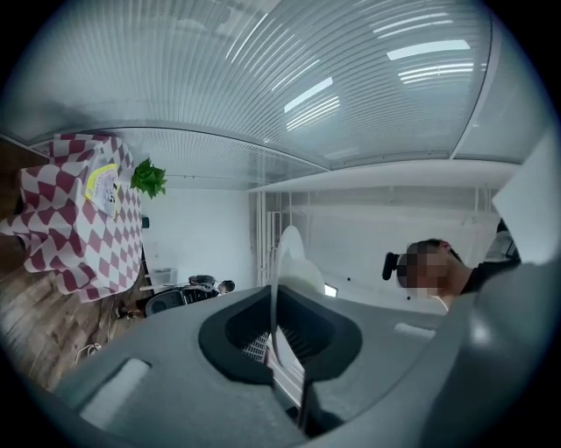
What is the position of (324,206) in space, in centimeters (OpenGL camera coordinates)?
(102.9, 39.7, -280.6)

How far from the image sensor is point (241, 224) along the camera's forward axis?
137.16 inches

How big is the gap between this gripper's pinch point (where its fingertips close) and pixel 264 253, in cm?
347.0

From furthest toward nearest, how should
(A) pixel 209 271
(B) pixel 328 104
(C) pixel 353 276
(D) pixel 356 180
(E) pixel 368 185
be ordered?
1. (A) pixel 209 271
2. (C) pixel 353 276
3. (E) pixel 368 185
4. (D) pixel 356 180
5. (B) pixel 328 104

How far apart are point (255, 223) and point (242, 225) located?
0.415 metres

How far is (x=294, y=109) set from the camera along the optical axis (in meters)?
0.453

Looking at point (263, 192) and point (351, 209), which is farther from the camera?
point (263, 192)

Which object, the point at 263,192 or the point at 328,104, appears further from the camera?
the point at 263,192

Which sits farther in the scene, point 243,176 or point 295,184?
point 295,184

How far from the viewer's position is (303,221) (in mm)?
3272

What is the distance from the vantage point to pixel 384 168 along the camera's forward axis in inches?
37.82

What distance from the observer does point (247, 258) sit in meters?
3.688

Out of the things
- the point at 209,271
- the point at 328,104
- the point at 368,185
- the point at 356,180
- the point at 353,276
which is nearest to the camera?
the point at 328,104

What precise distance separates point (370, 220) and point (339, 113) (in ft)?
7.134

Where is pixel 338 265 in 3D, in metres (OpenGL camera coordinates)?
(1.280, -0.879, -2.579)

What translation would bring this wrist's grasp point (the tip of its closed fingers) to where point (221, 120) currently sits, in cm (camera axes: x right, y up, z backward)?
(-27.6, 54.6, -39.3)

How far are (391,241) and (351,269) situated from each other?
0.933 meters

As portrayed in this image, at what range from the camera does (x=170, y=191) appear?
7.485 feet

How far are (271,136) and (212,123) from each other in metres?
0.331

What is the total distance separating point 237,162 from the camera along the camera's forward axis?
1.121 meters

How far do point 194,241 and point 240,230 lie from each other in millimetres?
1206

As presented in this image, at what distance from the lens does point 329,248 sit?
2.752 m

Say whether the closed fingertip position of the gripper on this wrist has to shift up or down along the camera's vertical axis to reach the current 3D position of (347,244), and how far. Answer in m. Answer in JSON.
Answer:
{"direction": "down", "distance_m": 0.355}

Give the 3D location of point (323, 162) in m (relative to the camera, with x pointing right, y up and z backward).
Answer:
(0.399, 0.550, -1.079)

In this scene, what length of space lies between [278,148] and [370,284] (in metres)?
2.675

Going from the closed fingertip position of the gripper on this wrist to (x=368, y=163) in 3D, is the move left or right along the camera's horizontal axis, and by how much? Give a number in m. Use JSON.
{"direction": "right", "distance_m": 0.782}

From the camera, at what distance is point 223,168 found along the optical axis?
1.282 m
